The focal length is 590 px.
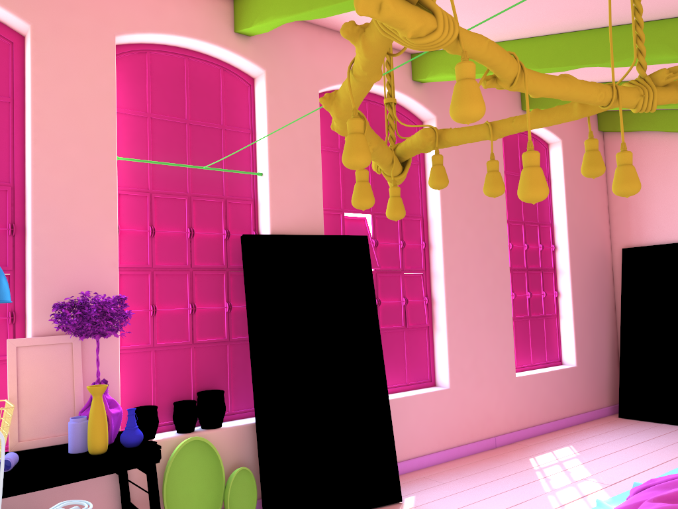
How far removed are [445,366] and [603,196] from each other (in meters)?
3.82

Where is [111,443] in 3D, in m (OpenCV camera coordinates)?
(-1.41, 1.13, 3.64)

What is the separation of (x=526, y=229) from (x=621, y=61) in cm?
323

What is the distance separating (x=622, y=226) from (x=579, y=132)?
4.61 ft

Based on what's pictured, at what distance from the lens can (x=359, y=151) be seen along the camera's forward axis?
196 centimetres

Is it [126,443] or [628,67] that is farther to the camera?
[628,67]

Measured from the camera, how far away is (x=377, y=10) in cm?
152

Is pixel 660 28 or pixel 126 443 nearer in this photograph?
pixel 126 443

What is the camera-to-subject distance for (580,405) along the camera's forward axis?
7.36 meters

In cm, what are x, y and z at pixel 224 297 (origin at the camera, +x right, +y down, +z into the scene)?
(-94, 29, 479)

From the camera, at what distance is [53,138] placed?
390cm

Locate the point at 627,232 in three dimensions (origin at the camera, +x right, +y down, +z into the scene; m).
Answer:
(3.89, -0.38, 7.93)

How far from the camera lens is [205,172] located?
4.78m

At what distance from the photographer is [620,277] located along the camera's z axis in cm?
800

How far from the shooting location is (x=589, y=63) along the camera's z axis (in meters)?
4.45

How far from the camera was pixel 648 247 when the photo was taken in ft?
25.1

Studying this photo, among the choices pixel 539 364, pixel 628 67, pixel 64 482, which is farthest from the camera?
pixel 539 364

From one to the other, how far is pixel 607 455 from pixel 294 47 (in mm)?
4929

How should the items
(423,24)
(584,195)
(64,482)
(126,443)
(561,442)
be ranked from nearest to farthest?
(423,24) → (64,482) → (126,443) → (561,442) → (584,195)

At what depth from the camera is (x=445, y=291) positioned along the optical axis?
6.05 meters

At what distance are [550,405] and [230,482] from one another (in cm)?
433

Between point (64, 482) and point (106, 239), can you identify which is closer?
point (64, 482)

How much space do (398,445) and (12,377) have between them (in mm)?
3355
